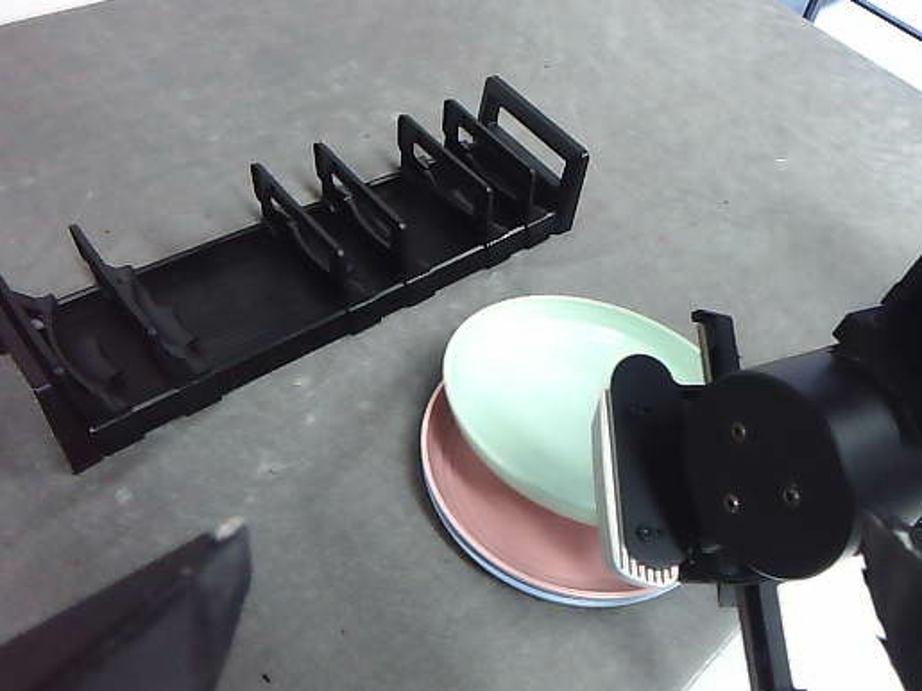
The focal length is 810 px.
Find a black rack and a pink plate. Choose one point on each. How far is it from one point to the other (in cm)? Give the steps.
Black rack: at (136, 351), depth ≈ 52.0 cm
Pink plate: at (541, 548), depth ≈ 48.4 cm
Difference in the image plane ≈ 28.4 cm
Depth difference = 52.0 − 48.4 = 3.6 cm
Distance = √(difference in the image plane² + depth difference²) = √(28.4² + 3.6²) = 28.6 cm
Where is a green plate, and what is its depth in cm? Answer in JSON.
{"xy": [530, 362], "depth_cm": 54.9}
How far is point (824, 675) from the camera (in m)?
0.48
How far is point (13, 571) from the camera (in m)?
0.43
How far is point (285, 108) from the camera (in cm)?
72.1
